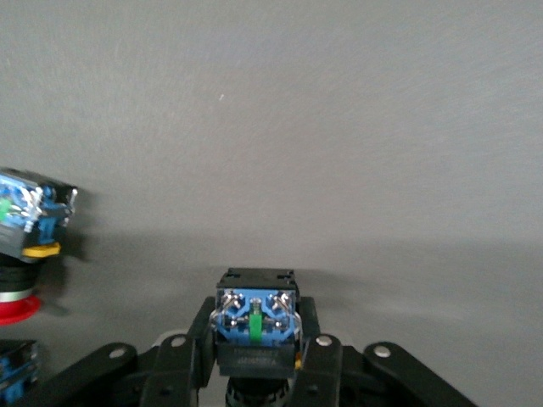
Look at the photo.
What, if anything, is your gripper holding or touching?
Your gripper's black fingers appear to be around a black and blue switch block with metal screw terminals and a green part in the middle.
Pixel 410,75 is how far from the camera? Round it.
Somewhere near 17 cm.
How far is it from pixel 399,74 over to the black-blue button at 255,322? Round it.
Straight line: 14 cm.
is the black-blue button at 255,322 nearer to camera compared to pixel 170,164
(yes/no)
yes
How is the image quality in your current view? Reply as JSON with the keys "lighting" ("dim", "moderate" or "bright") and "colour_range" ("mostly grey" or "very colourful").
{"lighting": "moderate", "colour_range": "mostly grey"}
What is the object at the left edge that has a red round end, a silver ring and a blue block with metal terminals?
A red push button switch
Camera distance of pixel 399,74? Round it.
17 cm, roughly.
